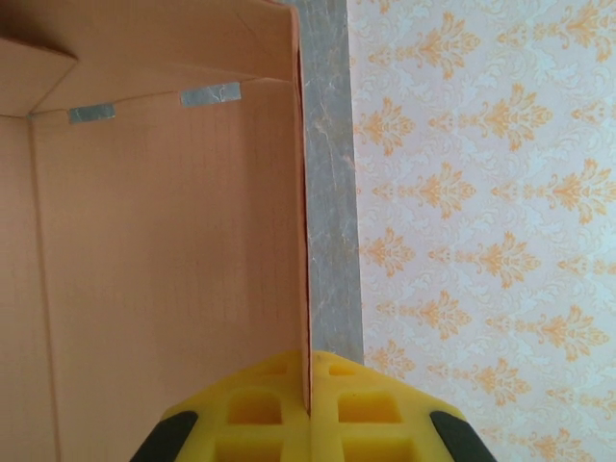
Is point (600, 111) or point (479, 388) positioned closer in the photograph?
point (600, 111)

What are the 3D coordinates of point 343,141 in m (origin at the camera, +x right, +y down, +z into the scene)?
(0.032, -0.089, 0.392)

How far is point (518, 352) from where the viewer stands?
402 millimetres

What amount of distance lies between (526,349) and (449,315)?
3.30 inches

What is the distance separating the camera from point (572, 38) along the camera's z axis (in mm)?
321

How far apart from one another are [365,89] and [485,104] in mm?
123

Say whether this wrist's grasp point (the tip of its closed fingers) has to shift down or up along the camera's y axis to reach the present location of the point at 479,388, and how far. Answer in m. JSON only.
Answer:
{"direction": "down", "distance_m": 0.150}

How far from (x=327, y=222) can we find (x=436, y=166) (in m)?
0.133

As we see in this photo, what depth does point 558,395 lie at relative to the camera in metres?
0.394

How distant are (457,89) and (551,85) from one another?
0.263ft

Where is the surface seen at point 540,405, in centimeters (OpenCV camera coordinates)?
(24.8, 19.3, 40.4)

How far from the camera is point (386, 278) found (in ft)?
1.477

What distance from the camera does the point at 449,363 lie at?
0.441m

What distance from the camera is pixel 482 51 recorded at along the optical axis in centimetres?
35.2

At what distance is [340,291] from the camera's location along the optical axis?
1.327 feet

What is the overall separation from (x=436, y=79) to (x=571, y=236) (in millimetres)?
200

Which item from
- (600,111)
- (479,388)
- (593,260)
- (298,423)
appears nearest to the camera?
(298,423)

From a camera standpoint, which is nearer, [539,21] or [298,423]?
[298,423]

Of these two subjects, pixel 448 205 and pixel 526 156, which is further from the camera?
pixel 448 205

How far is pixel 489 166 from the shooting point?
373mm

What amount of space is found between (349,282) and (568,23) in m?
0.315

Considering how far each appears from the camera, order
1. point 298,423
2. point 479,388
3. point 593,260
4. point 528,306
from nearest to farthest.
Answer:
point 298,423 < point 593,260 < point 528,306 < point 479,388

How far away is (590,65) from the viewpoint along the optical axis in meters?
0.319

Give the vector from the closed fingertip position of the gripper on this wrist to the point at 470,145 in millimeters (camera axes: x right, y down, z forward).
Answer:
(159, -118, 283)

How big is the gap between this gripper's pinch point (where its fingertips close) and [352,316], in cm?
35.9

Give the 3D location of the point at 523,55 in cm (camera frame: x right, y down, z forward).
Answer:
(19.2, -15.7, 33.9)

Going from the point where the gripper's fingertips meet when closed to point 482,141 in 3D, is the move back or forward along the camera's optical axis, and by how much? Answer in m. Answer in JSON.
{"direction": "forward", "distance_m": 0.277}
